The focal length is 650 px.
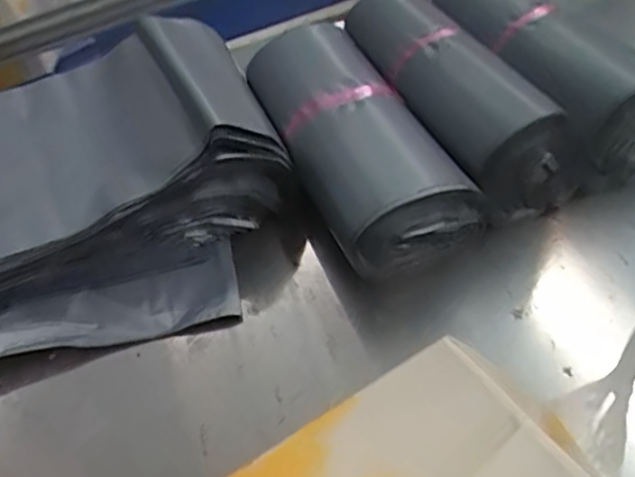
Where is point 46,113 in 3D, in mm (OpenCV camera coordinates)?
(-234, -108, 565)

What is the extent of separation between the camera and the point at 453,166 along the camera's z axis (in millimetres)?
449

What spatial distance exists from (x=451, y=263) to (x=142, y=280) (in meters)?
0.219

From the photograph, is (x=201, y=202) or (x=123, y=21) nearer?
(x=201, y=202)

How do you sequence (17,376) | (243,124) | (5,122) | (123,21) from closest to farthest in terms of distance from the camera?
1. (17,376)
2. (243,124)
3. (5,122)
4. (123,21)

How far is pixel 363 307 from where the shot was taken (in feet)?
1.441

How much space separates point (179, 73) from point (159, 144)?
78 mm

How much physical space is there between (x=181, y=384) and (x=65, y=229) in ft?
0.451

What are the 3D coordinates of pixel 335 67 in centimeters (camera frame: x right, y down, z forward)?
(1.5, -14.1, 54.0)

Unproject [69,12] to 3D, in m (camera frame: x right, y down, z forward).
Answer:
(-0.403, -0.367, 1.063)

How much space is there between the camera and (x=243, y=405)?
390 millimetres

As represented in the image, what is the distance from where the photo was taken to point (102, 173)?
48.7cm

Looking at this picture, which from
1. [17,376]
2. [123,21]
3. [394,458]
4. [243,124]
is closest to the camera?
[394,458]

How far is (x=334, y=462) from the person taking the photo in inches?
8.67

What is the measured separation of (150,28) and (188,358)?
13.62 inches

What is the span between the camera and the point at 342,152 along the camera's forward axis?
481 millimetres

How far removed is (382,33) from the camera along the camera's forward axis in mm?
566

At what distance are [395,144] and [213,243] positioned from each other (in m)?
0.154

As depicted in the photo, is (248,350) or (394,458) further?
(248,350)

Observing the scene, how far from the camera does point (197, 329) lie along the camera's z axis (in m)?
0.432

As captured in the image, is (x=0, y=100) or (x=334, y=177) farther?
(x=0, y=100)

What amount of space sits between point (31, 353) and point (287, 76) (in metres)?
0.300

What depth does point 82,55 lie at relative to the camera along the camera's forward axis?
103.7 cm
